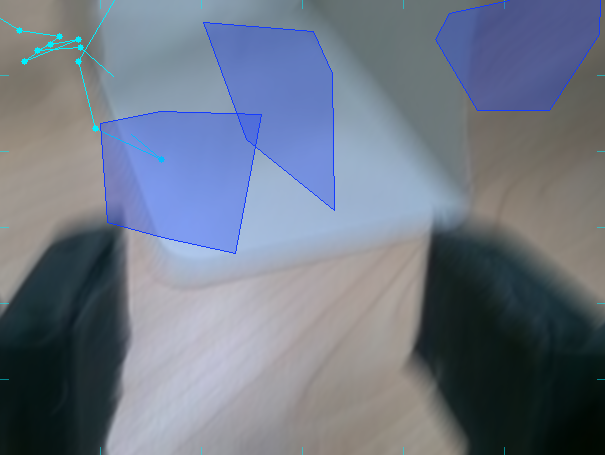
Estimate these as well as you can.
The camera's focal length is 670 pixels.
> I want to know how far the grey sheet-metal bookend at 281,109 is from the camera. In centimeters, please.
By my estimate, the grey sheet-metal bookend at 281,109 is 21.0 cm from the camera.
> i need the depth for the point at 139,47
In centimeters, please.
In this image, the depth of the point at 139,47 is roughly 22.3 cm.
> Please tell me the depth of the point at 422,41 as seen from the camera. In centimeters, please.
The point at 422,41 sits 20.0 cm from the camera.
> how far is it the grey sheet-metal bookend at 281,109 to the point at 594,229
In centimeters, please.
The grey sheet-metal bookend at 281,109 and the point at 594,229 are 9.5 cm apart.
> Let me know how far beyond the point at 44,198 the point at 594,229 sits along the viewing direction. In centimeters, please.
Relative to the camera, the point at 594,229 is deeper than the point at 44,198 by 2.7 cm.
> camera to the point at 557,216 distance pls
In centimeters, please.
The depth at the point at 557,216 is 19.6 cm.
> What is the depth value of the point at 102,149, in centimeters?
The camera sees the point at 102,149 at a depth of 18.4 cm.
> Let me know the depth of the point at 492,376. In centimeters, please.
The point at 492,376 appears at a camera distance of 8.1 cm.
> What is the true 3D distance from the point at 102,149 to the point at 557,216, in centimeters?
Measured point to point, the point at 102,149 and the point at 557,216 are 12.8 cm apart.
